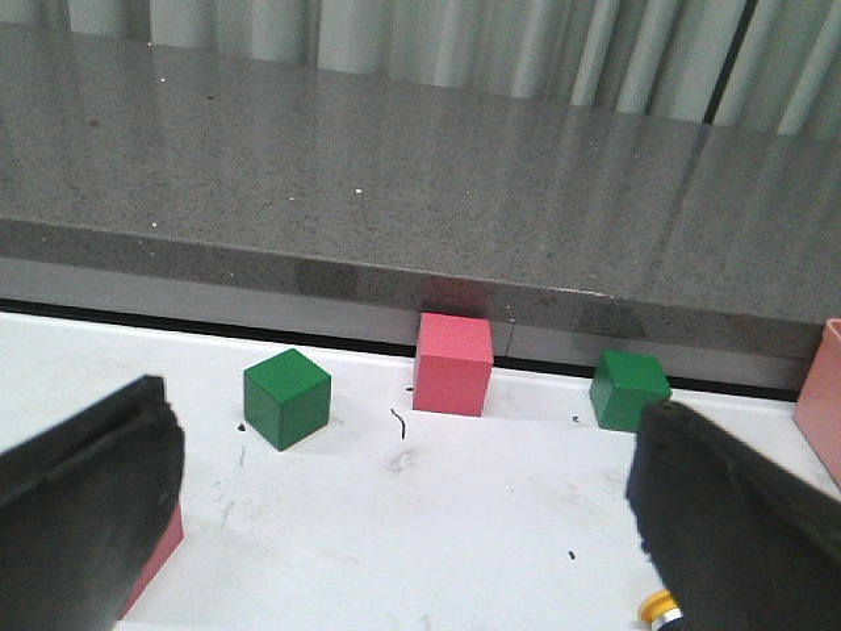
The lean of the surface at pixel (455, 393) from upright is 0 deg.
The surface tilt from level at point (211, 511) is 0 deg.
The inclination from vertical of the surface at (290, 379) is 89 deg.
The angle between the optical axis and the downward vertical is 56 deg.
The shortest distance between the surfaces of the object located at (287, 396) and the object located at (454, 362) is 2.8 in.
